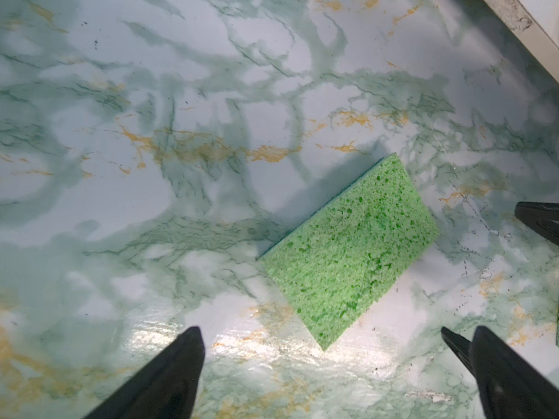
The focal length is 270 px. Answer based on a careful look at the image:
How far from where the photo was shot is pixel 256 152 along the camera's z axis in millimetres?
192

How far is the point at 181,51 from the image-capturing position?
0.184 metres

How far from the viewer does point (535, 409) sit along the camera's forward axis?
58mm

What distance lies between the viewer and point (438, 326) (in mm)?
214

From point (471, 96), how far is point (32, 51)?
0.307 metres

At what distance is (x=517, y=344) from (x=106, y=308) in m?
0.323

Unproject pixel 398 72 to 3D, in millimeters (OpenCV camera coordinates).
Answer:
(97, -105, 202)

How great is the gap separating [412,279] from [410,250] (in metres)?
0.036

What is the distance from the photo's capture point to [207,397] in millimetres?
195

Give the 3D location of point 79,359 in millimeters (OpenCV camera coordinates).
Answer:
(-105, 75, 185)

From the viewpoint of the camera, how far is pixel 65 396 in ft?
0.608

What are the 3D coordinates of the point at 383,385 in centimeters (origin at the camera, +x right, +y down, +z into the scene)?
(8.1, 12.5, 21.0)

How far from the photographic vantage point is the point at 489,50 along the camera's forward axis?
0.695ft

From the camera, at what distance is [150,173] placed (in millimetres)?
185

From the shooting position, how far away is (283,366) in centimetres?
20.0

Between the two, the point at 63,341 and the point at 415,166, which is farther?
the point at 415,166

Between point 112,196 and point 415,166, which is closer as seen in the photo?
point 112,196

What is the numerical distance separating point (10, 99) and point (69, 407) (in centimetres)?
15.8

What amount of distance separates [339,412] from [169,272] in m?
0.150

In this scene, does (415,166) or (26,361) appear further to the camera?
(415,166)

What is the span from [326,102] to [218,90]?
0.074 metres
